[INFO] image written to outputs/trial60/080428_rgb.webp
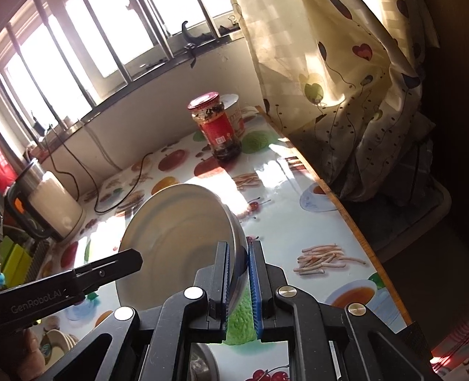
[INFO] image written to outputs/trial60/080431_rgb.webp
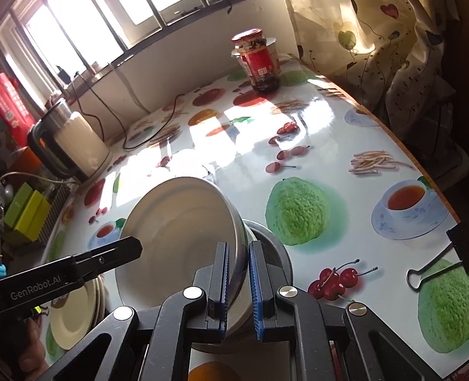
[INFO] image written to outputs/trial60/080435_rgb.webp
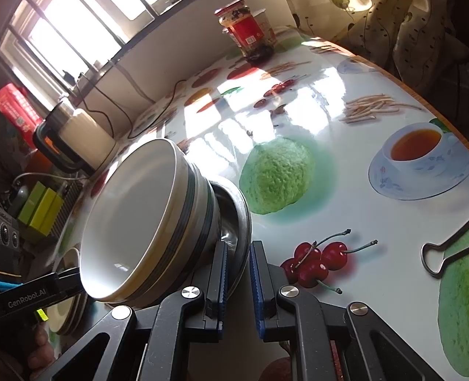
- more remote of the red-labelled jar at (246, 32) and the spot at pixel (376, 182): the red-labelled jar at (246, 32)
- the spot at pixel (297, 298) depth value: 3in
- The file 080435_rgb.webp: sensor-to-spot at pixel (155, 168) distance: 6in
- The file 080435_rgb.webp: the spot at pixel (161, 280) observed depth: 4in
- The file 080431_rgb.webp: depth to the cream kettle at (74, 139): 18in
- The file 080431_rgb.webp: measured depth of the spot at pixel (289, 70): 19in
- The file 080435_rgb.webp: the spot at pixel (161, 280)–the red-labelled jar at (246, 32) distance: 17in
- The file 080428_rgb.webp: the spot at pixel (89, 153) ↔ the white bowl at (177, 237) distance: 25in
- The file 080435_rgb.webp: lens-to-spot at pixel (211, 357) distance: 5in
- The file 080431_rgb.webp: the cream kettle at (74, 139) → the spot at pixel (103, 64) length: 11in
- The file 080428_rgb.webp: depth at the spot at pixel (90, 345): 2in
